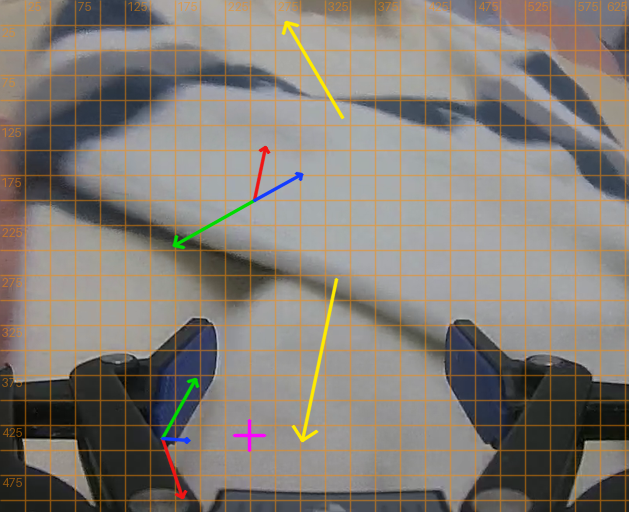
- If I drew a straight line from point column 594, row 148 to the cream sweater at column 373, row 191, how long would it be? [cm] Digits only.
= 20.7
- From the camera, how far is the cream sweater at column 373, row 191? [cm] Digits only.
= 27.9
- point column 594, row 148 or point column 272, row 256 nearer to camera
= point column 272, row 256
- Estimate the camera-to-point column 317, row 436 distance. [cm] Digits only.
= 19.8
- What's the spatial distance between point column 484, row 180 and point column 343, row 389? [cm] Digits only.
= 16.1
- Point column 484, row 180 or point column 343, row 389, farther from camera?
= point column 484, row 180
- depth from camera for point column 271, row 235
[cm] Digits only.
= 24.1
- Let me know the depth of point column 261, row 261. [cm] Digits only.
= 23.8
